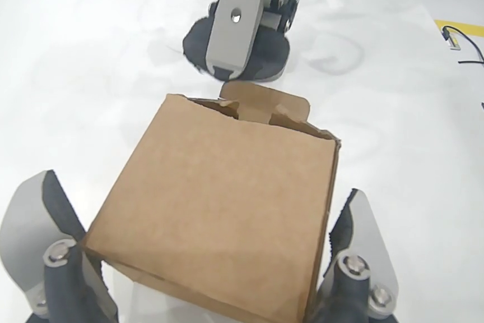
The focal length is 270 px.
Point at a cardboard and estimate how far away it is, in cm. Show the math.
Location: (214, 214)
Edge pixels: (130, 157), (325, 229)
Size in pixels = √((325 − 130)² + (229 − 157)²) = 208 px
Real size ≈ 8.0 cm
Depth = focal length × real size / size in pixels = 270 × 8.0 / 208 = 10.4 cm
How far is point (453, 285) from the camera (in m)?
0.162
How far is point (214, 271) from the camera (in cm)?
8.6
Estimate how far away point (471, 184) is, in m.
0.199
